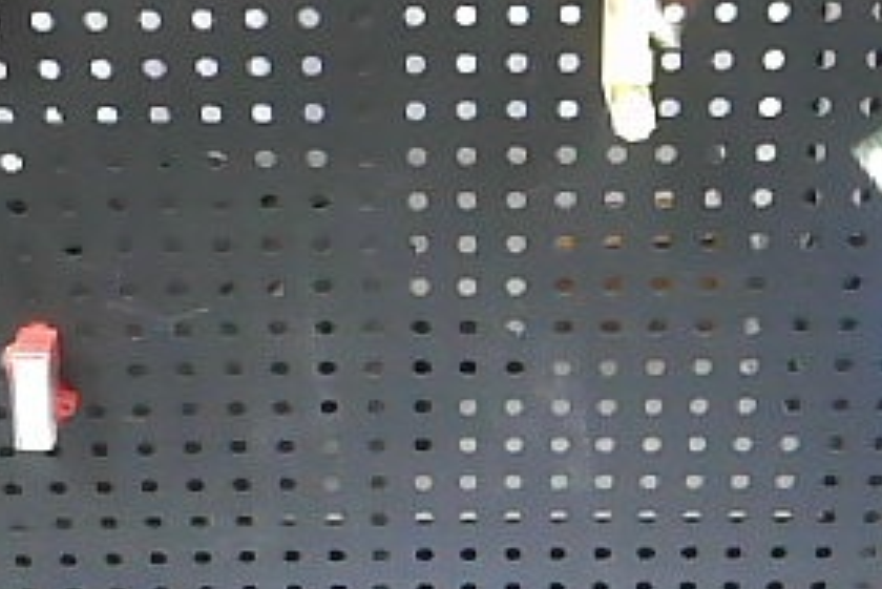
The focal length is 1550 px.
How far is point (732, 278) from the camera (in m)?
0.507
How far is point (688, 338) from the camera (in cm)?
51.5
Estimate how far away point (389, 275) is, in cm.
50.7
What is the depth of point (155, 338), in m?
0.514
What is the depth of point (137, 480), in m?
0.539
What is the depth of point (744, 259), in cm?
50.3
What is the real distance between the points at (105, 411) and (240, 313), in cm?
6.0
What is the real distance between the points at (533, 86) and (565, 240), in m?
0.055
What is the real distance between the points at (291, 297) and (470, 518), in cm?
10.7
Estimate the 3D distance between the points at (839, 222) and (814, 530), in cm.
12.4
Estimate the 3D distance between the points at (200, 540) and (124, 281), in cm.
10.6
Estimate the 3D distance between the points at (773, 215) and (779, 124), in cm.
3.2
